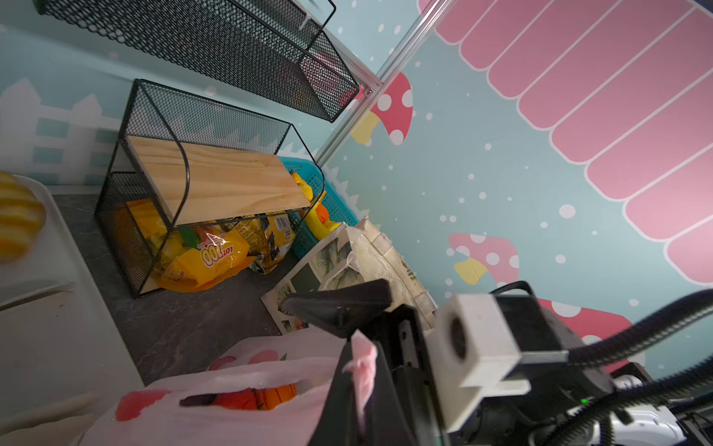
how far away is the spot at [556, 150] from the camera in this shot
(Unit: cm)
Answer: 59.1
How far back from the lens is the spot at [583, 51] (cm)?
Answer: 55.4
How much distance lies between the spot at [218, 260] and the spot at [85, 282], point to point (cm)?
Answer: 16.1
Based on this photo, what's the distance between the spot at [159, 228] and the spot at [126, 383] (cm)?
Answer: 19.7
